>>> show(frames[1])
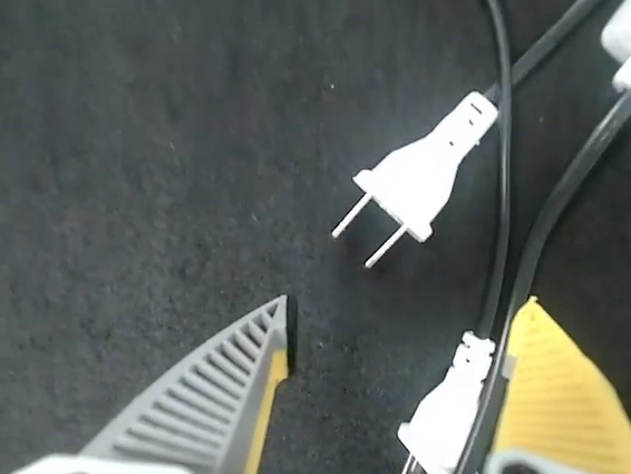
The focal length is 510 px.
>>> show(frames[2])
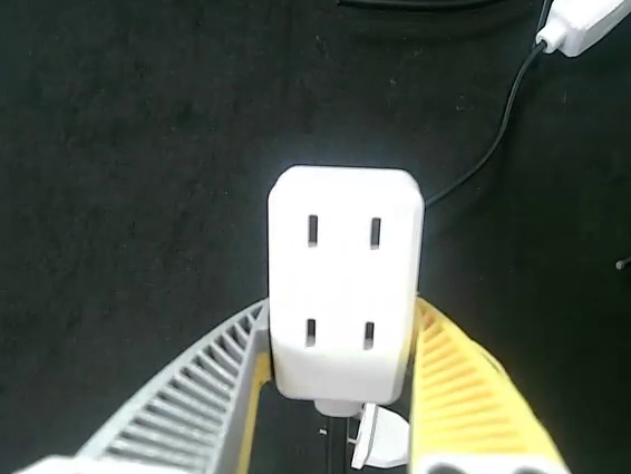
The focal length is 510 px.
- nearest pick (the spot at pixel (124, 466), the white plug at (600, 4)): The spot at pixel (124, 466).
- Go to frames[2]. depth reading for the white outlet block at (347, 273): 107 millimeters.
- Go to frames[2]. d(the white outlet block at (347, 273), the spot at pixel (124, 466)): 54 millimeters.
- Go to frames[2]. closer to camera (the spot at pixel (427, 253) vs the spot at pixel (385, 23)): The spot at pixel (427, 253).
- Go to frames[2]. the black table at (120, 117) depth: 260 millimeters.
